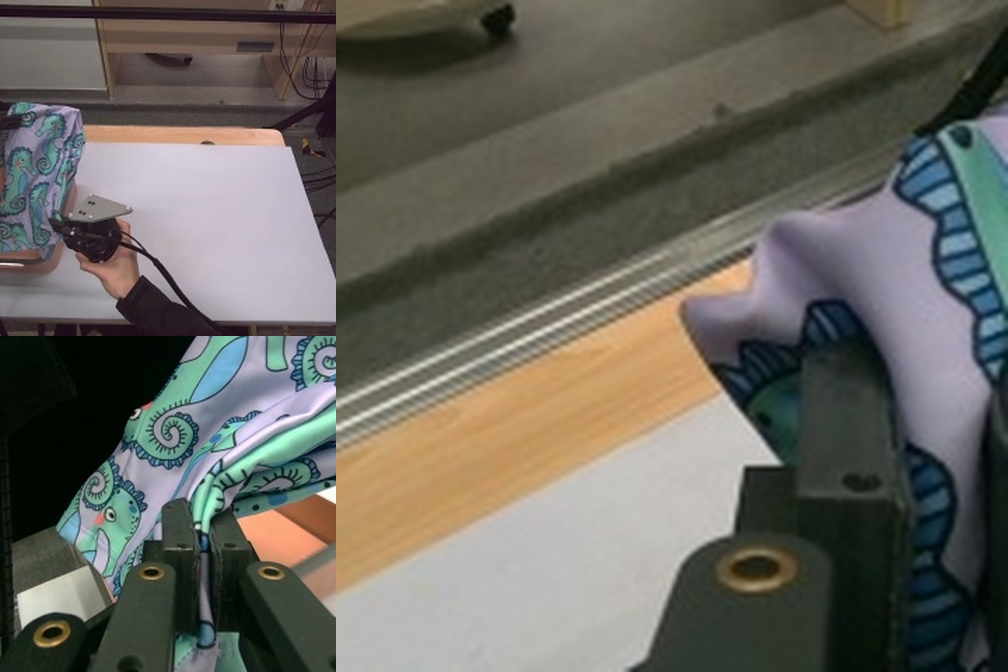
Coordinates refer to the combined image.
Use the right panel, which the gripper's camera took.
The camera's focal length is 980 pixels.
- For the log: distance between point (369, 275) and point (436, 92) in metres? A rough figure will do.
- Going straight from point (369, 275) to point (436, 92) covers 0.5m.
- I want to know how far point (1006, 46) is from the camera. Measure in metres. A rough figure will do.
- Measured from the camera, point (1006, 46) is 1.5m away.
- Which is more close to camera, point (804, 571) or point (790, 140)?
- In the comparison between point (804, 571) and point (790, 140), the closer to the camera is point (804, 571).
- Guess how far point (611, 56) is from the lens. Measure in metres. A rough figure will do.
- Looking through the camera, point (611, 56) is about 1.9m away.
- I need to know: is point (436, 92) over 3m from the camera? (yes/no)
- No.
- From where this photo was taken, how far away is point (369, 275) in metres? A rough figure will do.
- Point (369, 275) appears at a camera distance of 1.5m.
